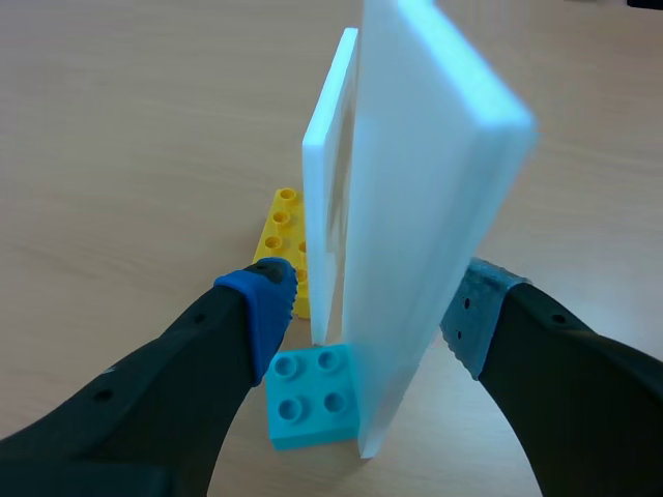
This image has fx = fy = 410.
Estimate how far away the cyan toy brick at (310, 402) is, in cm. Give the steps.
Physical size ≈ 3.5 cm
Opposite edges: (304, 349), (316, 445)
Apparent size = √((316 - 304)² + (445 - 349)²) = 97 px
Distance = focal length · physical size / apparent size = 410 · 3.5 / 97 = 14.8 cm
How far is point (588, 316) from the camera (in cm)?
19.8
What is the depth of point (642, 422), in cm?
6.8
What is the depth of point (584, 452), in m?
0.08
